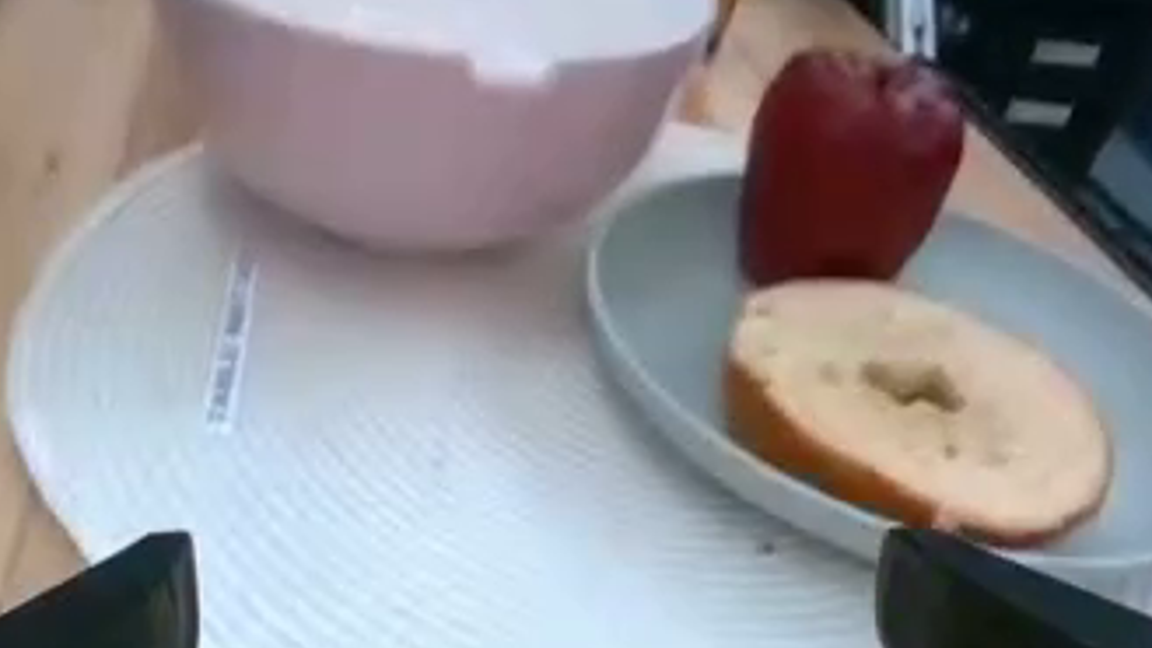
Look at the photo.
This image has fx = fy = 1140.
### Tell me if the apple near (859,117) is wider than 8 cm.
no

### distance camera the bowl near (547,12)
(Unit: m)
About 0.430 m.

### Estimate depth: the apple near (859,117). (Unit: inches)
Depth: 13.5 in.

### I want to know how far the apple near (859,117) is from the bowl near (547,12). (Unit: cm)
About 13.7 cm.

